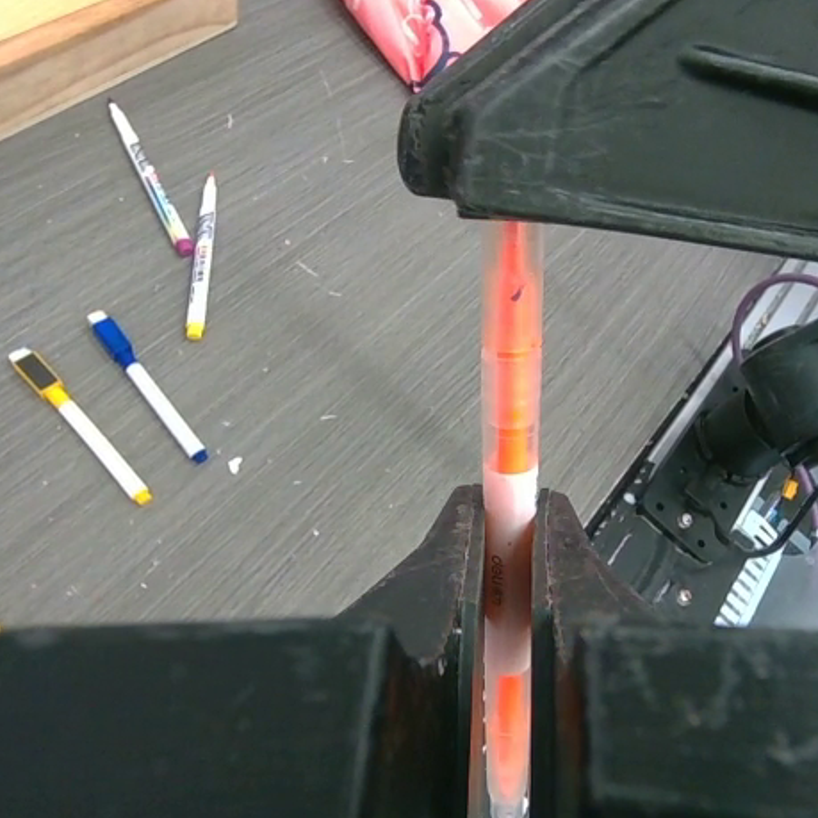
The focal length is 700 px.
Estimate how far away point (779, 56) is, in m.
0.100
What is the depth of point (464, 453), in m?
0.476
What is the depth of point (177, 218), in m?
0.460
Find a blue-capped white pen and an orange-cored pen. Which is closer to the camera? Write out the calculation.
Blue-capped white pen: at (107, 332), depth: about 40.8 cm
Orange-cored pen: at (510, 305), depth: about 10.6 cm
Depths: 10.6 < 40.8
Answer: orange-cored pen
